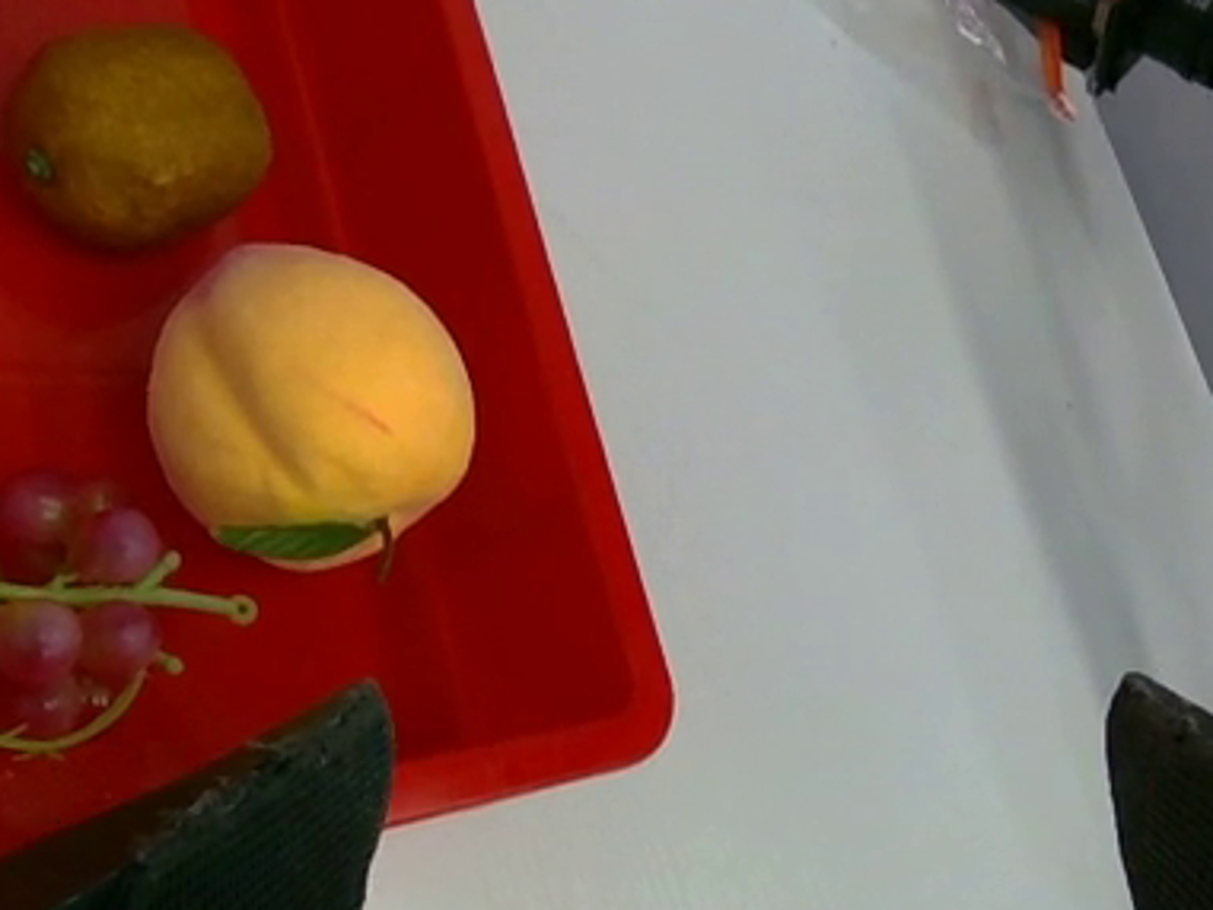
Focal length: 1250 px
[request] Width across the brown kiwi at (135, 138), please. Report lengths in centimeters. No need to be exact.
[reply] 6cm or so.
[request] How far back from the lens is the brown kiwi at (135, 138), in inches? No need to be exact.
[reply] Roughly 13in.
